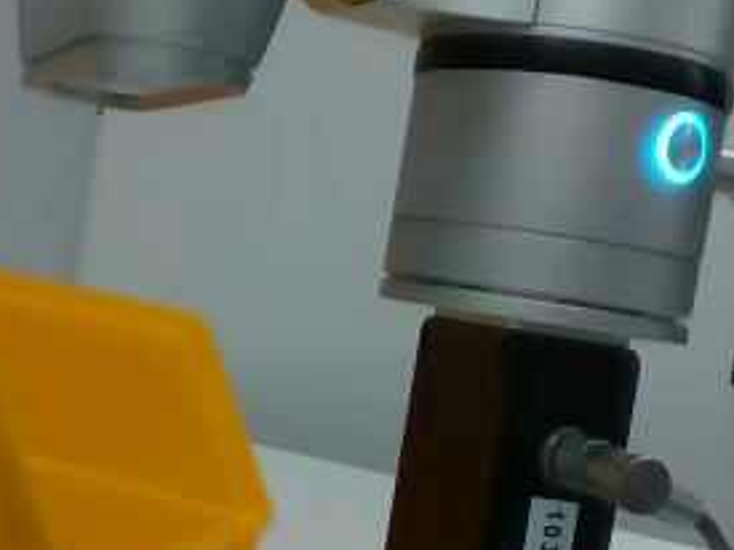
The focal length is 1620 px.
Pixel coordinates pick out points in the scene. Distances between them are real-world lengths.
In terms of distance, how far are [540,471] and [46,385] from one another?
29.5cm

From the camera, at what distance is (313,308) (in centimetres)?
92.6

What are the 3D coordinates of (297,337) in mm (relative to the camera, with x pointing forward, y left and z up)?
(929, 39, -36)

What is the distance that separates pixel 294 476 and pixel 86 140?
234mm

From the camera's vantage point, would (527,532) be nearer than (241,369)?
Yes

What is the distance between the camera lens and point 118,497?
53.1cm

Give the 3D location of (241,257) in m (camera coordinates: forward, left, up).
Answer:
(0.925, 0.071, 0.010)

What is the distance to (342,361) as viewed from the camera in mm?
929

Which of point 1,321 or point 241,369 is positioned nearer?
point 1,321

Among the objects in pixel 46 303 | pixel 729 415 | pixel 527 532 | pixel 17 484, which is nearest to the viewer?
pixel 527 532

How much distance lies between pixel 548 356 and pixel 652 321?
1.9 centimetres

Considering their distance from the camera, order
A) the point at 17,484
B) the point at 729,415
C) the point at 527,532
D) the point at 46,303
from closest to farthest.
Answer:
the point at 527,532 → the point at 17,484 → the point at 46,303 → the point at 729,415

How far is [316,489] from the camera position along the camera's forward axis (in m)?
0.803

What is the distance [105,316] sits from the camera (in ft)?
1.752

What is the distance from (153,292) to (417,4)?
26.15 inches

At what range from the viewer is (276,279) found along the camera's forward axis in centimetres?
92.5

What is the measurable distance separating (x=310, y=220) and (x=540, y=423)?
64.7 cm

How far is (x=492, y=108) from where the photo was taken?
11.02 inches

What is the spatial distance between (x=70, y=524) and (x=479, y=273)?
0.968 ft

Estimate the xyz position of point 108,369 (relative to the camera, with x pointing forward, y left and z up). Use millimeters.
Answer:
(533, 86, -31)

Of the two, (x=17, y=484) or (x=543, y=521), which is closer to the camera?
(x=543, y=521)

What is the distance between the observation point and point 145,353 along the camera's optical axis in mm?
529

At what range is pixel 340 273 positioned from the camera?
92.3cm
